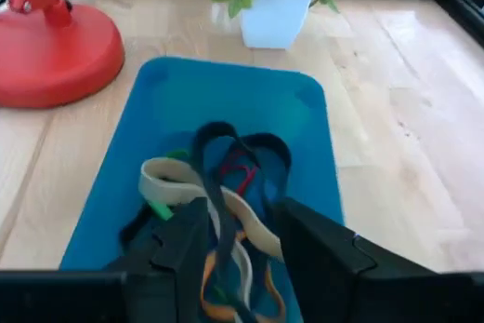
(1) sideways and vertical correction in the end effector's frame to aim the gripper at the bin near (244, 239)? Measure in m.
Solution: 0.009 m to the right and 0.054 m down
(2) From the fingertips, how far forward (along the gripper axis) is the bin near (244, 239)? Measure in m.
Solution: 0.058 m
